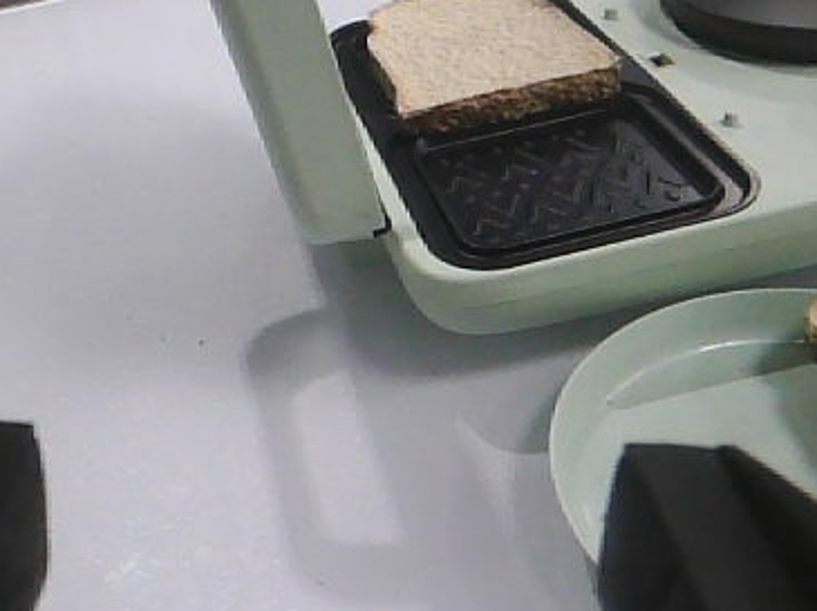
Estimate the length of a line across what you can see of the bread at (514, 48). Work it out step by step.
Actual size ≈ 10.6 cm
Opposite edges: (376, 70), (593, 36)
Apparent size = √((593 - 376)² + (70 - 36)²) = 220 px
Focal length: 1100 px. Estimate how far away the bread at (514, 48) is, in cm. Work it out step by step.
Distance from the camera = focal length · actual size / apparent size = 1100 · 10.6 / 220 = 53.0 cm
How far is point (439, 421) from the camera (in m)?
0.441
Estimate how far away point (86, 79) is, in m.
0.755
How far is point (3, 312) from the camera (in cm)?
54.6
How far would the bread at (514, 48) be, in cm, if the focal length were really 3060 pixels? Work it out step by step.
Distance from the camera = focal length · actual size / apparent size = 3060 · 10.6 / 220 = 147.4 cm
